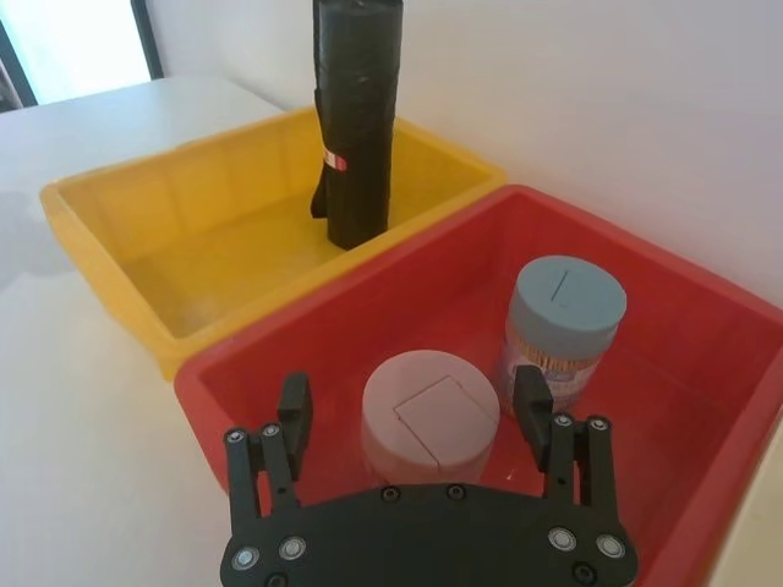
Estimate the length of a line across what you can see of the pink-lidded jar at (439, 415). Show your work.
Real size ≈ 4.6 cm
Opposite edges: (361, 415), (499, 415)
Size in the image = 499 - 361 = 138 px
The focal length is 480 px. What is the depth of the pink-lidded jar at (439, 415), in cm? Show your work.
Depth = focal length * real size / size in the image = 480 * 4.6 / 138 = 16.0 cm
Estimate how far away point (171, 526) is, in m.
0.215
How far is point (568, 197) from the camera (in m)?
0.340
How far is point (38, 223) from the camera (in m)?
0.368
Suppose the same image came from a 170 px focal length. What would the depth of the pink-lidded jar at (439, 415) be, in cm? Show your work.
Depth = focal length * real size / size in the image = 170 * 4.6 / 138 = 5.7 cm
